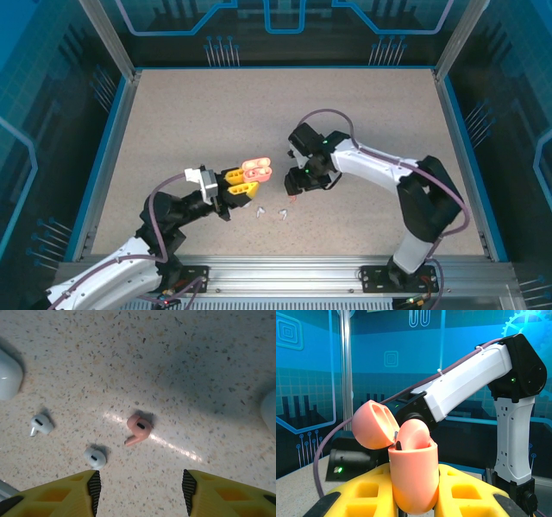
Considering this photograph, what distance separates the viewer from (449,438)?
2.541ft

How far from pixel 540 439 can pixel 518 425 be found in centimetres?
42.9

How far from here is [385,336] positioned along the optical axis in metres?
0.804

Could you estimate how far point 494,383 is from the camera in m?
0.357

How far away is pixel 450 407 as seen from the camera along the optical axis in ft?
0.877

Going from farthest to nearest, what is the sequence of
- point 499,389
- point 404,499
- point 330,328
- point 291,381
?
point 330,328 > point 291,381 > point 499,389 > point 404,499

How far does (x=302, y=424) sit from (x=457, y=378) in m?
0.708

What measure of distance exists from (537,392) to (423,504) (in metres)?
0.349

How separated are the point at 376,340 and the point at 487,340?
511 millimetres

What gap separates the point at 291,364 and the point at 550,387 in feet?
3.242

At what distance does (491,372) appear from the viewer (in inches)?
11.37

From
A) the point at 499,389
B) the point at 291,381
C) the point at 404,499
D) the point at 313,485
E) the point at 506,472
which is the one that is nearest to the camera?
the point at 404,499

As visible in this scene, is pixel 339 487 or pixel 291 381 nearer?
pixel 339 487

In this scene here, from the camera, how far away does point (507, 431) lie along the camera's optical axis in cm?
35.3

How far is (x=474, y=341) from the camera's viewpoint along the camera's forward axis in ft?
2.222

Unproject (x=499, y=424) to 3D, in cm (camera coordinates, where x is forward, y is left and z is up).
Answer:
(37.0, -19.1, -2.5)

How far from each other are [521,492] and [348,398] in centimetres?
84.1

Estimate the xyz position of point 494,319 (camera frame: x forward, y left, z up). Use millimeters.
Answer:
(640, -310, 362)

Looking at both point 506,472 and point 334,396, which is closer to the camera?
point 506,472

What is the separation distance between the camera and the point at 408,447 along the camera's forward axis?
0.068 metres

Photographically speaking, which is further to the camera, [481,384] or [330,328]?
[330,328]

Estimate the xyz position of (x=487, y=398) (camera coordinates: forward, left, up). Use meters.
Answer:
(0.695, -0.306, 0.063)

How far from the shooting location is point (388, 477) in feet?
0.238
